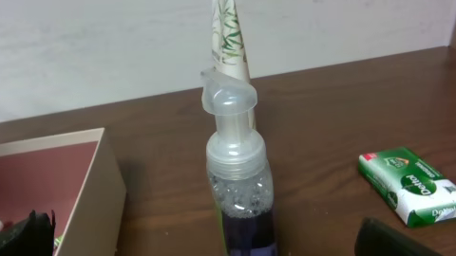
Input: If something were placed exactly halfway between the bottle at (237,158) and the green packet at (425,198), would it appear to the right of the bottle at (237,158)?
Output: Yes
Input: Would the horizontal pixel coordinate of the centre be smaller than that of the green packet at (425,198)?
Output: Yes
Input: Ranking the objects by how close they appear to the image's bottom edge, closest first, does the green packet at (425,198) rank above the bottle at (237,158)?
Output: Yes
